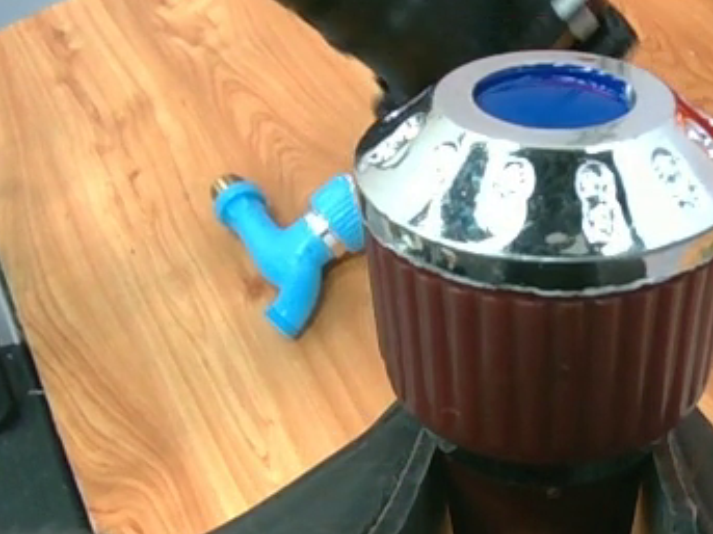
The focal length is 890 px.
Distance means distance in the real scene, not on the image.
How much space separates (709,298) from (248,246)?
41.4 centimetres

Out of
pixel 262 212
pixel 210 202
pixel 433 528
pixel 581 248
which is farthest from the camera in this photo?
pixel 210 202

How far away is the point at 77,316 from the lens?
513mm

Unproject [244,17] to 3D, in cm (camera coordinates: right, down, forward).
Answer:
(-7.2, -16.9, 63.4)

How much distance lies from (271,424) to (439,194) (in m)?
0.367

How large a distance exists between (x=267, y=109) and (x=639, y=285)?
0.514 m

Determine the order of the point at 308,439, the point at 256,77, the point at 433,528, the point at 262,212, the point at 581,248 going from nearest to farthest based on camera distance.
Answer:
the point at 581,248 < the point at 433,528 < the point at 308,439 < the point at 262,212 < the point at 256,77

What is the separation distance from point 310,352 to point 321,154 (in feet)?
0.440

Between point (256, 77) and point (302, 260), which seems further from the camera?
point (256, 77)

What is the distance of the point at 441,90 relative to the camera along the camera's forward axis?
87mm

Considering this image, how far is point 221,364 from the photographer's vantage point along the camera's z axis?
1.521 ft

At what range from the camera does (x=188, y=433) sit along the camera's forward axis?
44.5 cm

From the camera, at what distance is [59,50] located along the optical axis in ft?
2.199

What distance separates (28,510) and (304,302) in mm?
155

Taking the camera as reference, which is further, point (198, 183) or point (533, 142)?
point (198, 183)

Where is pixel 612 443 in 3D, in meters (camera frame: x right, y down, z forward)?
(0.025, 0.018, 0.085)

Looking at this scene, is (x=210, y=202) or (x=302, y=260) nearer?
(x=302, y=260)

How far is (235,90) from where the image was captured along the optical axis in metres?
0.591

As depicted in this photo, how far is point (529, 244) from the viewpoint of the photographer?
2.85 inches

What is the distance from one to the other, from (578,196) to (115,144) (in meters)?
0.548

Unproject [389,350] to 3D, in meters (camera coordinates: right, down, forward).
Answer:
(0.004, 0.009, 0.092)

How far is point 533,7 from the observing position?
0.296 m

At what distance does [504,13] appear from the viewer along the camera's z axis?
0.990 feet
